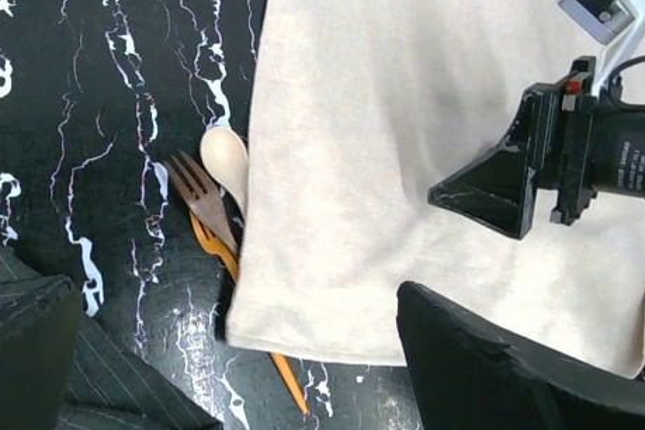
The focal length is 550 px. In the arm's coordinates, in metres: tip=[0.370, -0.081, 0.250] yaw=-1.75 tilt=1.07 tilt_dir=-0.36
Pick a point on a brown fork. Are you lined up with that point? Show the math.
Brown fork: pixel (198, 189)
Spot straight below the gripper: (137, 306)
Gap right in the image ≈ 0.035 m
Gap up in the image ≈ 0.080 m
Image right, in the arm's axes = (cos(yaw), sin(yaw)) = (cos(-1.75), sin(-1.75)) = (-0.178, -0.984)
Image up, in the arm's axes = (-sin(yaw), cos(yaw)) = (0.984, -0.178)
Move = gap right × image right + gap up × image up = 0.035 × (-0.178, -0.984) + 0.080 × (0.984, -0.178) = (0.072, -0.049) m
Target = tip + move = (0.370, -0.081) + (0.072, -0.049) = (0.442, -0.130) m
Length of the move = √(0.072² + (-0.049)²) = 0.087 m
Lined up (within 0.02 m)? 0.087 ≥ 0.02, so no
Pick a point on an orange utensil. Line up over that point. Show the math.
Orange utensil: pixel (211, 243)
Spot straight below the gripper: (137, 306)
Gap right in the image ≈ 0.049 m
Gap up in the image ≈ 0.044 m
Image right, in the arm's axes = (cos(yaw), sin(yaw)) = (cos(-1.75), sin(-1.75)) = (-0.178, -0.984)
Image up, in the arm's axes = (-sin(yaw), cos(yaw)) = (0.984, -0.178)
Move = gap right × image right + gap up × image up = 0.049 × (-0.178, -0.984) + 0.044 × (0.984, -0.178) = (0.035, -0.056) m
Target = tip + move = (0.370, -0.081) + (0.035, -0.056) = (0.405, -0.137) m
Length of the move = √(0.035² + (-0.056)²) = 0.066 m
Lined up before the move (within 0.02 m)? 0.066 ≥ 0.02, so no
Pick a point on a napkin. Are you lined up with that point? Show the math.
Napkin: pixel (413, 18)
Spot straight below the gripper: (137, 306)
Gap right in the image ≈ 0.224 m
Gap up in the image ≈ 0.249 m
Image right, in the arm's axes = (cos(yaw), sin(yaw)) = (cos(-1.75), sin(-1.75)) = (-0.178, -0.984)
Image up, in the arm's axes = (-sin(yaw), cos(yaw)) = (0.984, -0.178)
Move = gap right × image right + gap up × image up = 0.224 × (-0.178, -0.984) + 0.249 × (0.984, -0.178) = (0.205, -0.265) m
Target = tip + move = (0.370, -0.081) + (0.205, -0.265) = (0.575, -0.346) m
Length of the move = √(0.205² + (-0.265)²) = 0.335 m
Lined up (within 0.02 m)? 0.335 ≥ 0.02, so no
